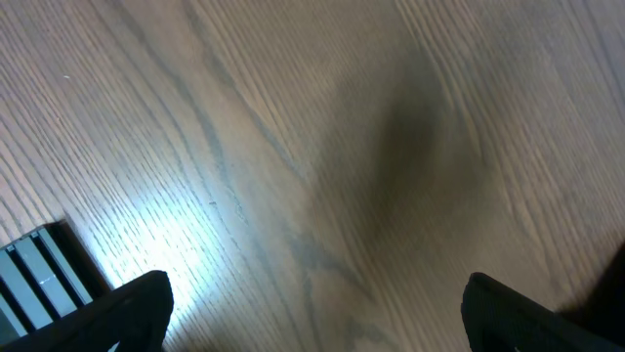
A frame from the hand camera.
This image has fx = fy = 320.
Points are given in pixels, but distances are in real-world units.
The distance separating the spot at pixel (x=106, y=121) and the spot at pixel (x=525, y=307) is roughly 33.3cm.
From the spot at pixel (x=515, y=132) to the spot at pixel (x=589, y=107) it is 10.7cm.
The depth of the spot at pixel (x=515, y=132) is 35.6cm.
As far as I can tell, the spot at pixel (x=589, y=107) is 37.3cm from the camera.
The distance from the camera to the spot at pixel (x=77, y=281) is 26.7cm.
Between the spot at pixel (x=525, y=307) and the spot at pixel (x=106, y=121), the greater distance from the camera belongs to the spot at pixel (x=106, y=121).
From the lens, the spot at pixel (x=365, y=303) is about 32.1cm away.
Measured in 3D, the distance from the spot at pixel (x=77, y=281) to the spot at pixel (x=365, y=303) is 26.2cm.
